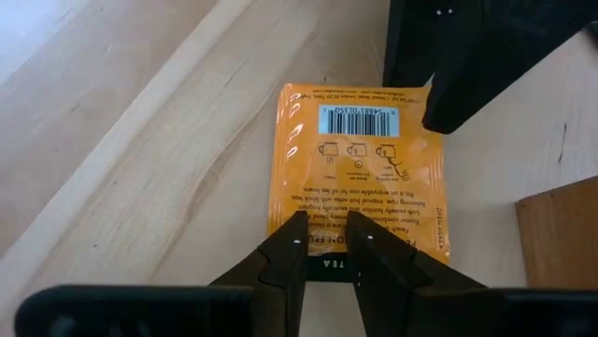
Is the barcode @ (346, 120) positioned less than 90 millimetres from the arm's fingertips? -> yes
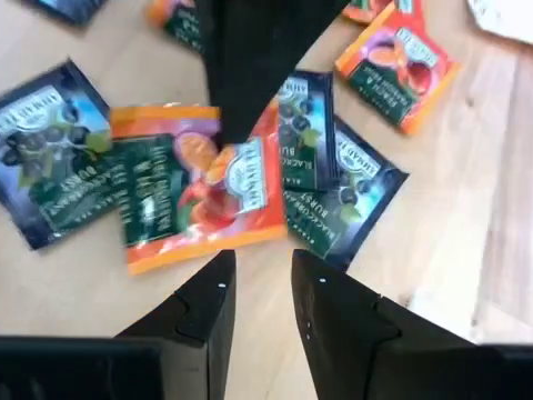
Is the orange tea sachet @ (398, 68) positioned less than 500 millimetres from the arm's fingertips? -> yes
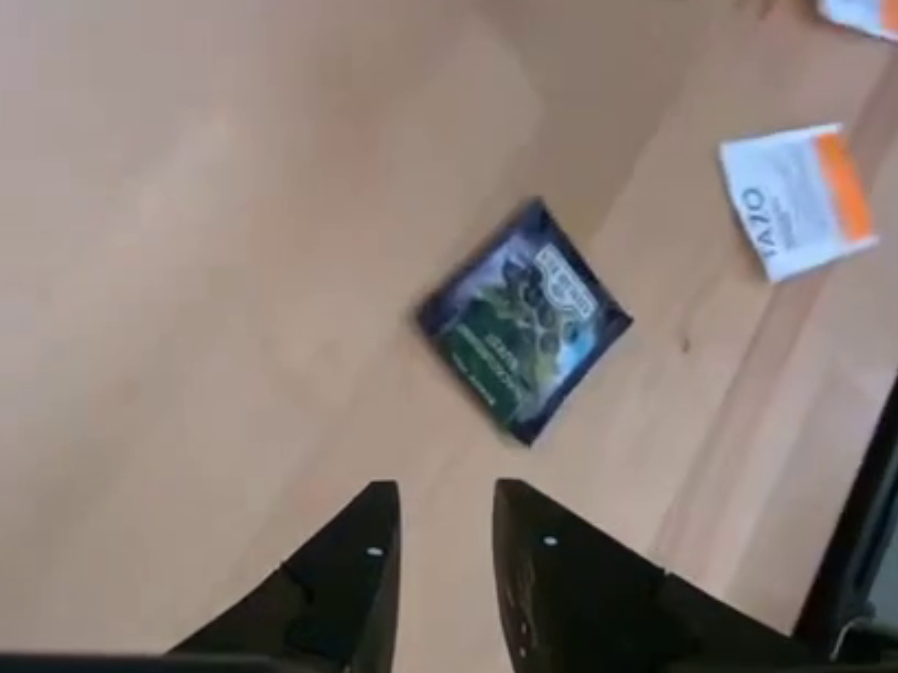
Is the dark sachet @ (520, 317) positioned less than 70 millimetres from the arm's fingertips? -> no
